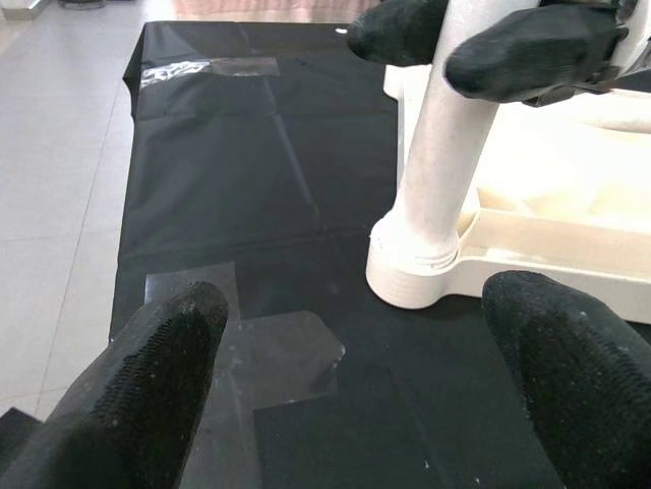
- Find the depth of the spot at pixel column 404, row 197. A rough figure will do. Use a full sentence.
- Along the camera's viewing axis, the spot at pixel column 404, row 197 is 24cm out.
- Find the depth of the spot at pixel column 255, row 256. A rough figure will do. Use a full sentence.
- Along the camera's viewing axis, the spot at pixel column 255, row 256 is 30cm out.
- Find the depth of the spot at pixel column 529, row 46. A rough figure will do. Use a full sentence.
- Along the camera's viewing axis, the spot at pixel column 529, row 46 is 14cm out.
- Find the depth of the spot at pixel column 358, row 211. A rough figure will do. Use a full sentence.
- Along the camera's viewing axis, the spot at pixel column 358, row 211 is 35cm out.
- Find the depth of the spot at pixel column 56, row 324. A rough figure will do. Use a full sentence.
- Along the camera's viewing axis, the spot at pixel column 56, row 324 is 104cm out.
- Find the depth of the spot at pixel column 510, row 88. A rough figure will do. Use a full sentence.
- Along the camera's viewing axis, the spot at pixel column 510, row 88 is 14cm out.
